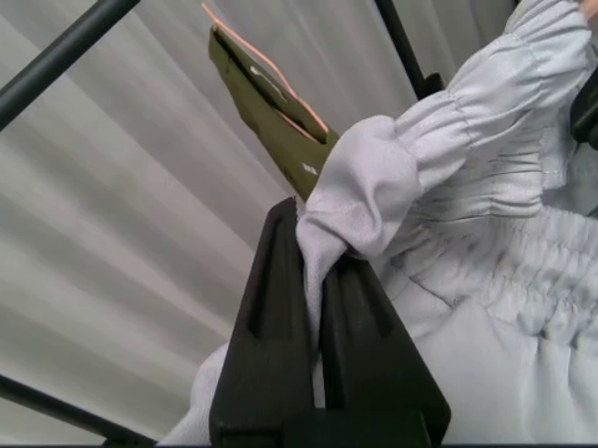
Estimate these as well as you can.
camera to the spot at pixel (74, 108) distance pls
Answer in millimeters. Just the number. 905
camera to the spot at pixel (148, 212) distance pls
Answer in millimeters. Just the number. 1097
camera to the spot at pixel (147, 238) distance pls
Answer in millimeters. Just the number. 1106
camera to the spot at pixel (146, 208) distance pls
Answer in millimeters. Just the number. 1090
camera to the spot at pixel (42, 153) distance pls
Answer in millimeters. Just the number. 890
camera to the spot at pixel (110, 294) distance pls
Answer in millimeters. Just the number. 1095
